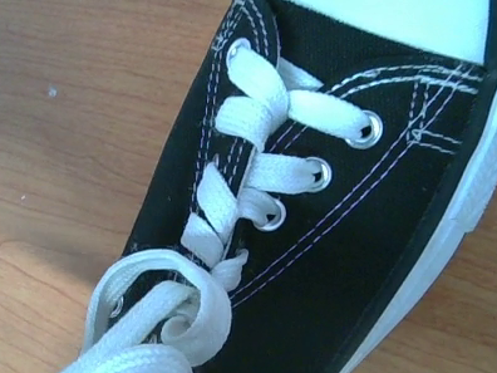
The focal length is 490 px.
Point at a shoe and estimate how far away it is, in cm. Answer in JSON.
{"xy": [342, 138], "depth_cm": 12.6}
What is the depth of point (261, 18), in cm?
13.1
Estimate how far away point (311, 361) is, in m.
0.132
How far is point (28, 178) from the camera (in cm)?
22.4
